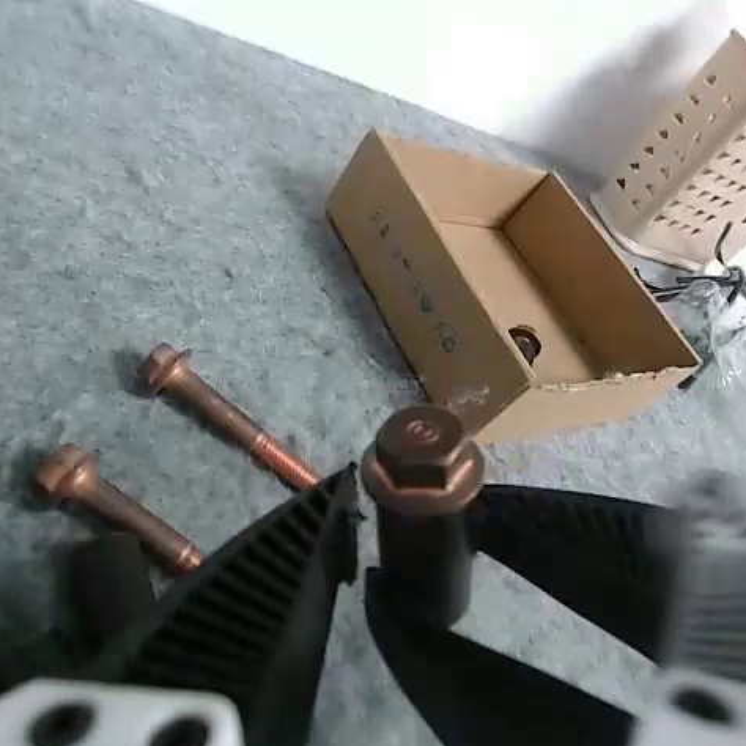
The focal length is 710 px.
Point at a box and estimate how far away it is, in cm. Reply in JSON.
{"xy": [417, 301], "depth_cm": 31.8}
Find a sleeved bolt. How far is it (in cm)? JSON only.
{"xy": [424, 474], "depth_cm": 10.9}
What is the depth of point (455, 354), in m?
0.302
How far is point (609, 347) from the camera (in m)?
0.415
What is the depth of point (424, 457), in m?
0.109
